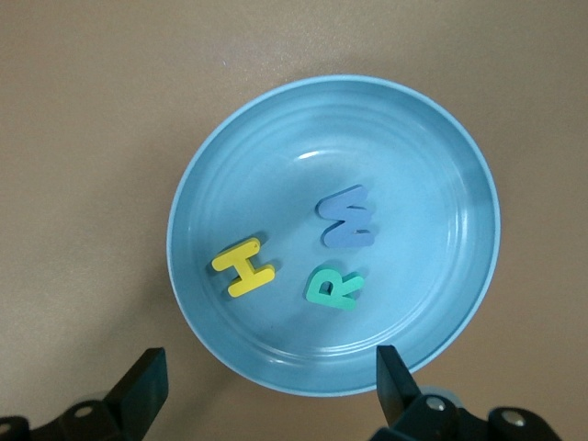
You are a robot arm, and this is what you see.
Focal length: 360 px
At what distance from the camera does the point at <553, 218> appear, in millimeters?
240 millimeters.
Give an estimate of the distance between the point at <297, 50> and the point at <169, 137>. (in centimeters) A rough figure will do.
9 centimeters.
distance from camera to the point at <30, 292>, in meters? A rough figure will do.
0.22 meters.
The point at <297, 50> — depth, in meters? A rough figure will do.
0.20 meters.
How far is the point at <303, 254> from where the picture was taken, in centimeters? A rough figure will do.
23 centimeters.
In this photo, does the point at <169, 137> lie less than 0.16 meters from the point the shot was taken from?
Nope.
